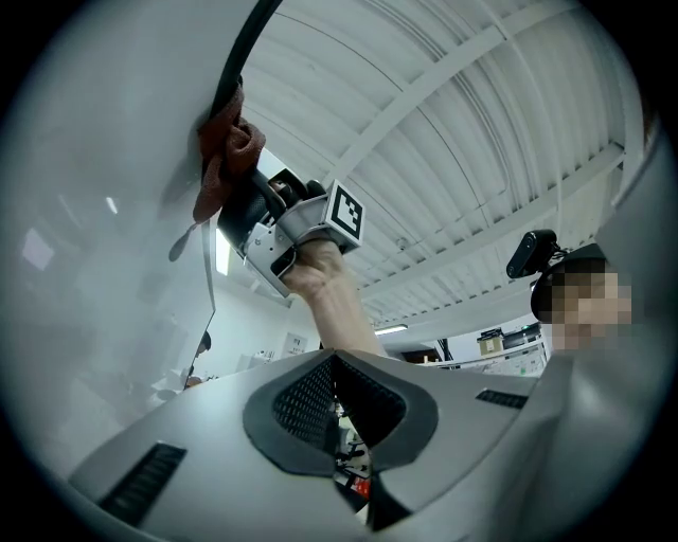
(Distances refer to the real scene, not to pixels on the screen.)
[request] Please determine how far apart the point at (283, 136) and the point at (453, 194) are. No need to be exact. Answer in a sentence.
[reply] As the crow flies, the point at (283, 136) to the point at (453, 194) is 1.55m.
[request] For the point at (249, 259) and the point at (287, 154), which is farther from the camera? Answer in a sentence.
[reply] Comparing how far the point at (249, 259) and the point at (287, 154) are from the camera, the farther is the point at (287, 154).
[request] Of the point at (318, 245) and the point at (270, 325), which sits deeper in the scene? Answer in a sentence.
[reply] Seen from the camera, of the point at (318, 245) and the point at (270, 325) the further one is the point at (270, 325).
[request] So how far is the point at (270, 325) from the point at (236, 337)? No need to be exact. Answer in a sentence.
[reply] The 3D distance between the point at (270, 325) and the point at (236, 337) comes to 0.73m.
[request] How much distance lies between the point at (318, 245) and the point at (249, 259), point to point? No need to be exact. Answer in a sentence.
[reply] The straight-line distance between the point at (318, 245) and the point at (249, 259) is 0.08m.
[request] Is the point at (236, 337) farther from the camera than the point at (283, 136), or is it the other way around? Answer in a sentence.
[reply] Of the point at (236, 337) and the point at (283, 136), the one with the larger depth is the point at (236, 337).
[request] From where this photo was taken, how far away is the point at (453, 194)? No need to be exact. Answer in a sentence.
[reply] As far as I can tell, the point at (453, 194) is 1.18m from the camera.
